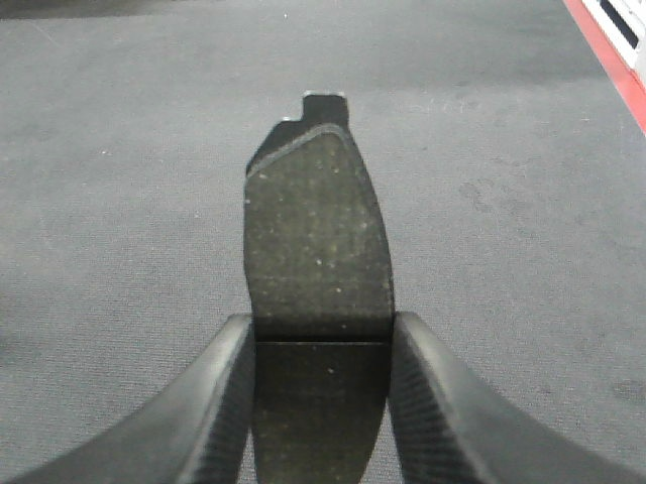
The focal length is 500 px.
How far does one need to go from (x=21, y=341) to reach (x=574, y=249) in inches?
18.45

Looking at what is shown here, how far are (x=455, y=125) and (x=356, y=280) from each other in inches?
19.78

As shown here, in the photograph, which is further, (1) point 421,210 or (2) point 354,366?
(1) point 421,210

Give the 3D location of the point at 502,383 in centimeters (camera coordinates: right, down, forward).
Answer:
(12.6, 11.0, 34.9)

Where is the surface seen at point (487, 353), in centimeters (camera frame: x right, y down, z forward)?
(12.1, 9.4, 36.7)

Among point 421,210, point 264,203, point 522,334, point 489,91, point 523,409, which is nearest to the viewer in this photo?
point 264,203

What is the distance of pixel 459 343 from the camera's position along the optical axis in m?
0.374

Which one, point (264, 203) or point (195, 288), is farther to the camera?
point (195, 288)

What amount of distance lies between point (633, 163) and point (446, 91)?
0.231 metres

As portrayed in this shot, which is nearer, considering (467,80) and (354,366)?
(354,366)

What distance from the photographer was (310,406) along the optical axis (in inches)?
4.84

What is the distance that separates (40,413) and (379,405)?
335mm

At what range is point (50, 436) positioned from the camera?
350 mm

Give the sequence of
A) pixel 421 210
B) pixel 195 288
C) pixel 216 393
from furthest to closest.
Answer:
pixel 421 210, pixel 195 288, pixel 216 393

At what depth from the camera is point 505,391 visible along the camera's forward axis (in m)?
0.344

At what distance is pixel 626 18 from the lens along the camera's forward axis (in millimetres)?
699

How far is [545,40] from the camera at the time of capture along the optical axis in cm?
71.5

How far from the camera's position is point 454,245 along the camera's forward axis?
1.460 feet

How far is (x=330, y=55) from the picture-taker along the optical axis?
0.738 metres

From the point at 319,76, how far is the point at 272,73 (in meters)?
0.070

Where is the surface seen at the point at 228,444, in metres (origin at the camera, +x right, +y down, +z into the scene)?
(-0.016, 0.038, 0.087)

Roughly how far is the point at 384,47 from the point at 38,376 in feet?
1.992

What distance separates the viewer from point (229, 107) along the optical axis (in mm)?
652
